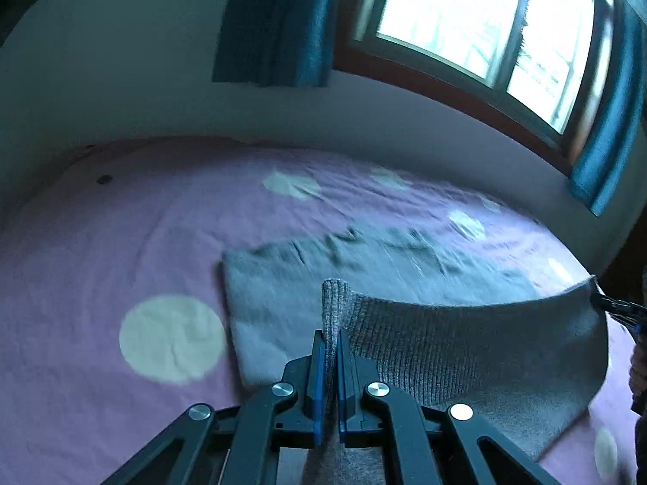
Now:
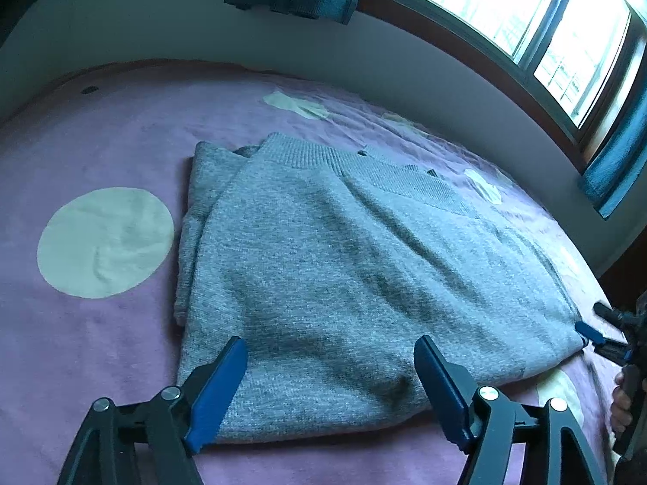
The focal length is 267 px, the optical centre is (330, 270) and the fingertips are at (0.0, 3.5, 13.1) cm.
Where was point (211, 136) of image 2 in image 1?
[227, 236]
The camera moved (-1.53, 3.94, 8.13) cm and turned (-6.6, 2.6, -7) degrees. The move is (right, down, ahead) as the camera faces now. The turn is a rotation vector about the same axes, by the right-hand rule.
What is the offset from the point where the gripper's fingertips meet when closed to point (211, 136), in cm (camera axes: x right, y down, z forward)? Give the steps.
Same point in image 1: (227, 236)
Lens distortion: too large to triangulate
Depth: about 22.0 cm
Right of the camera: about -11.7 cm
Down from the camera: about -13.3 cm
From the fingertips = (right, down, depth) - fingertips = (-11.7, -13.3, 22.0) - (0.0, 3.5, 13.1) = (-11.7, -16.8, 8.9) cm
Between the fingers? no
